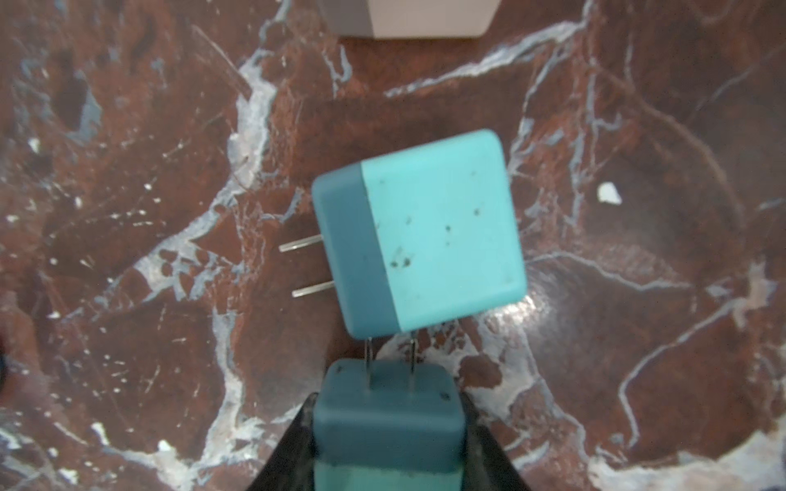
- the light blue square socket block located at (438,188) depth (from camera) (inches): 2.5
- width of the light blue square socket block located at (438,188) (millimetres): 32
